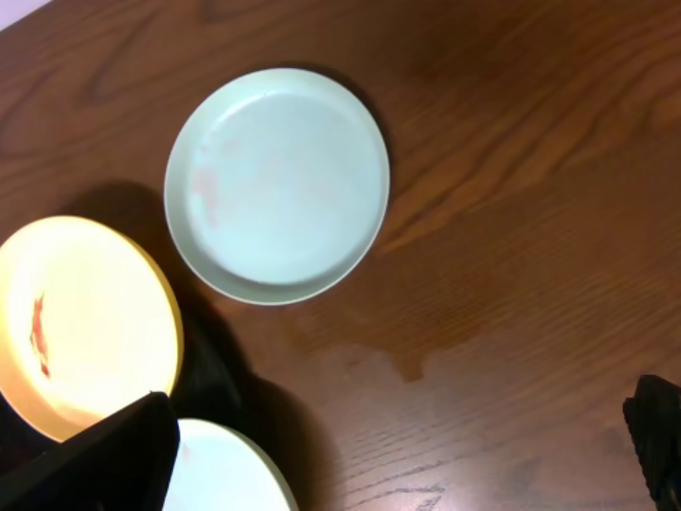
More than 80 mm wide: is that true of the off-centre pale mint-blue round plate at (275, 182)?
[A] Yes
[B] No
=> [A] Yes
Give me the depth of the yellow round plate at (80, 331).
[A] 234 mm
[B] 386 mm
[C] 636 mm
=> [B] 386 mm
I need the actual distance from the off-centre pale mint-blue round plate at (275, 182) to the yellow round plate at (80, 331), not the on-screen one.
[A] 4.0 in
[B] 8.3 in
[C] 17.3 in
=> [B] 8.3 in
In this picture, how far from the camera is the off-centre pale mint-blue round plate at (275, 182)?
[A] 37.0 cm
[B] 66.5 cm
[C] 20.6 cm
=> [A] 37.0 cm
